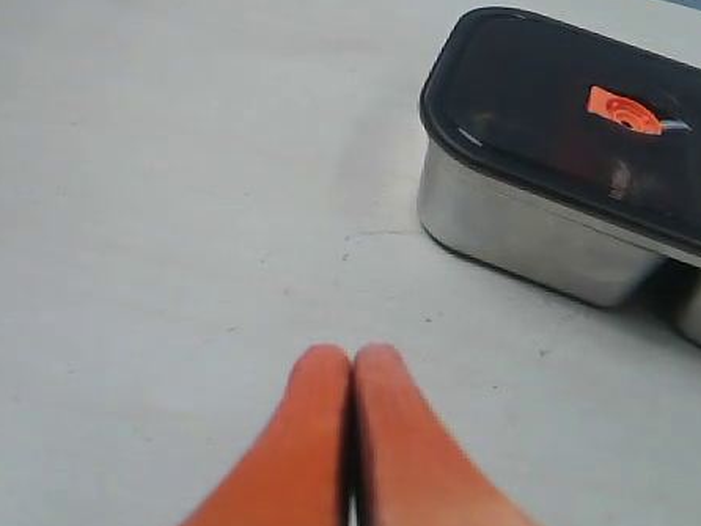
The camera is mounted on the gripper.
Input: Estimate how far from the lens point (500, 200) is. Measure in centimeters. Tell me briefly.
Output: 31.5 centimetres from the camera.
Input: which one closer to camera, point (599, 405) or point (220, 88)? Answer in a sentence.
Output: It looks like point (599, 405) is nearer.
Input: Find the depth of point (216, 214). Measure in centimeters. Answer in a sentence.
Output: That's 34.8 centimetres.
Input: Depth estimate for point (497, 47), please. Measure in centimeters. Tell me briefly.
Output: 36.9 centimetres, roughly.
